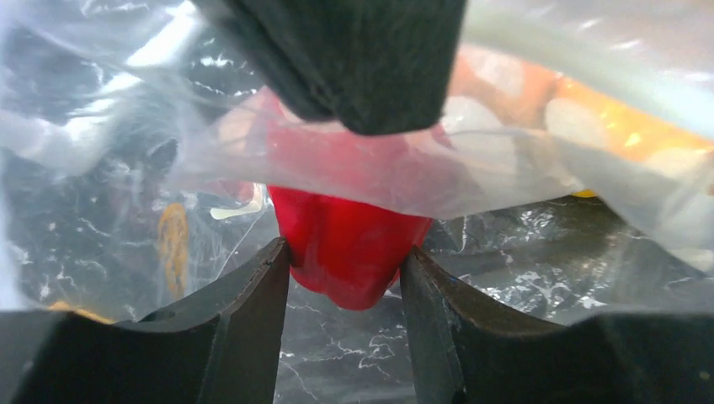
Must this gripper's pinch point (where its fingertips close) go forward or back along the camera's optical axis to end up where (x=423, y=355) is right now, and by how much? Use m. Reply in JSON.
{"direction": "back", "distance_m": 0.050}

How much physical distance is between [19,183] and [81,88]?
0.11m

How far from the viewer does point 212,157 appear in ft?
0.91

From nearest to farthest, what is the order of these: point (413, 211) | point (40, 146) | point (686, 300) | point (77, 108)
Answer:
point (413, 211), point (686, 300), point (40, 146), point (77, 108)

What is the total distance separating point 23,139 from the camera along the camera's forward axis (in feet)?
0.86

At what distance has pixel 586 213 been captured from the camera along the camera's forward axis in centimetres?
18.7

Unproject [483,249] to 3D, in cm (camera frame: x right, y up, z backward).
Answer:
(7.3, -2.4, -19.8)

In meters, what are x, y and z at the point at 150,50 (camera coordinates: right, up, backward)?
(-0.181, 0.140, -0.325)

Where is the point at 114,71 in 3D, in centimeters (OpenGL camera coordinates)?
(-22.1, 12.6, -33.7)

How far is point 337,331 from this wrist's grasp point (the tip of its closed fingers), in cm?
8.4

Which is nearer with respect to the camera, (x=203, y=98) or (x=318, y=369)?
(x=318, y=369)

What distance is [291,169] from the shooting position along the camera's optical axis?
0.397 feet

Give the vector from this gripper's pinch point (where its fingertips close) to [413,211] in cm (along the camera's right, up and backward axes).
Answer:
(2.3, 1.6, 3.0)

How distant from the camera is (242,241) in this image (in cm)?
24.8

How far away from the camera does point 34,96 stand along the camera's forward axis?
1.188 feet

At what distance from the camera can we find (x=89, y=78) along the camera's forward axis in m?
0.35

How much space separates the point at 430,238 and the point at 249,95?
17.7 cm

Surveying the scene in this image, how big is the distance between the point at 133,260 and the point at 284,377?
151mm

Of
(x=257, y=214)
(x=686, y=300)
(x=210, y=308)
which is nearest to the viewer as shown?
(x=210, y=308)

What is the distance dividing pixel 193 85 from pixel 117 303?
0.18 m

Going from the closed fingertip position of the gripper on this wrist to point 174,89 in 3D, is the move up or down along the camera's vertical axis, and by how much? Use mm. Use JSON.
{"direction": "up", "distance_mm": 116}

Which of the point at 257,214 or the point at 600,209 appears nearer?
the point at 600,209

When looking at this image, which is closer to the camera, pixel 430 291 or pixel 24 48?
pixel 430 291

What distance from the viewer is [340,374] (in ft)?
0.67

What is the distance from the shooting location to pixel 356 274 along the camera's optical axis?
130 millimetres

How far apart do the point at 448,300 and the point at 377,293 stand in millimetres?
56
